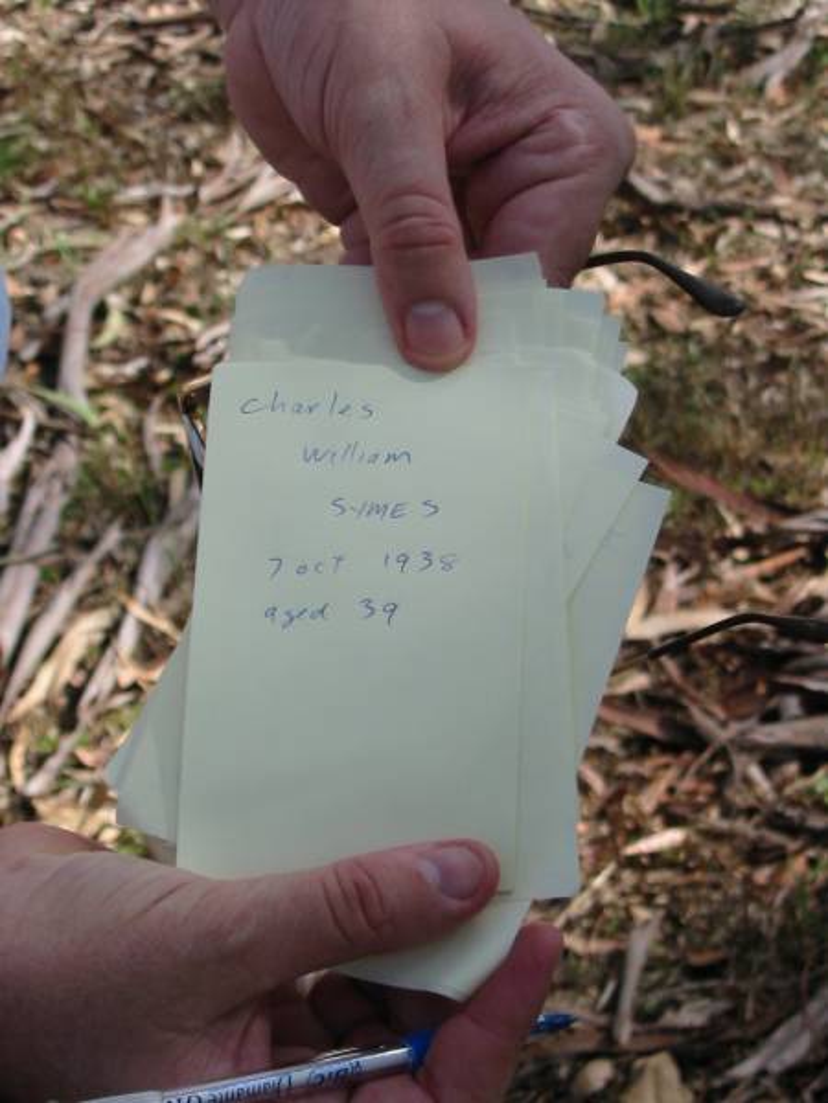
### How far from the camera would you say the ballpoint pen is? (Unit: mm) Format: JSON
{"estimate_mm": 377}

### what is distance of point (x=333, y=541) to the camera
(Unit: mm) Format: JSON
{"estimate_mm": 416}

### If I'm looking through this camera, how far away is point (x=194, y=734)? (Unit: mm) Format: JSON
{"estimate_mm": 406}

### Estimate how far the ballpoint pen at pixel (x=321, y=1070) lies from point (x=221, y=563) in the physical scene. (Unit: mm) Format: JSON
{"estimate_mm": 126}

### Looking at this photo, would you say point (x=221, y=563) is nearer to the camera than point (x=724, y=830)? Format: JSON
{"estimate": true}

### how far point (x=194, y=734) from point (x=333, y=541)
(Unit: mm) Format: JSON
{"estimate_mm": 59}

